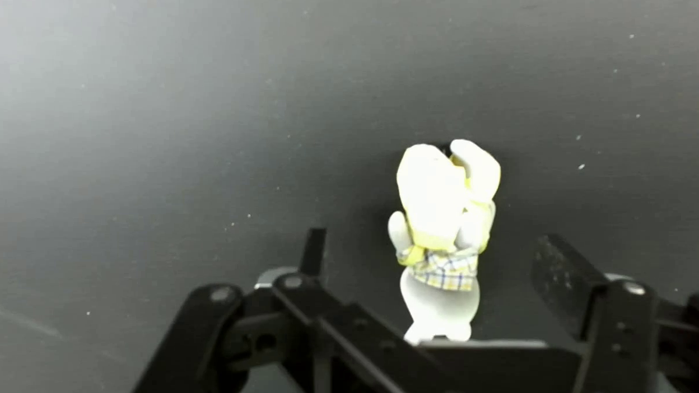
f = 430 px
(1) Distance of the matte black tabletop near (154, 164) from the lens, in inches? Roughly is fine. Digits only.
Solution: 7
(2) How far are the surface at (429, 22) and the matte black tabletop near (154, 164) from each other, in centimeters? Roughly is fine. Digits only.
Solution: 13
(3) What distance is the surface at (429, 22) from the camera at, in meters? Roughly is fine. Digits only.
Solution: 0.17
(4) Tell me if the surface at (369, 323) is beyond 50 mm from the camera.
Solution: yes
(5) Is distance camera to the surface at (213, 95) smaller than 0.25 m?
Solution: yes
